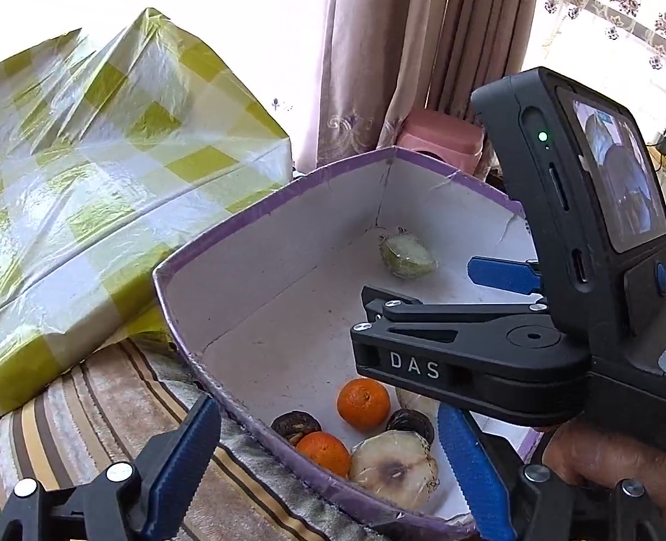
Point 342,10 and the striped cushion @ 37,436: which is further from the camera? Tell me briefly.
Point 342,10.
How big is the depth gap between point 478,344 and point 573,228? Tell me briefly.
Something like 2.4 centimetres.
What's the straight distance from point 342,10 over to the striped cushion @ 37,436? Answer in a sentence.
It's about 112.9 centimetres.
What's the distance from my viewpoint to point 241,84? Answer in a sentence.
I'd estimate 35.4 centimetres.
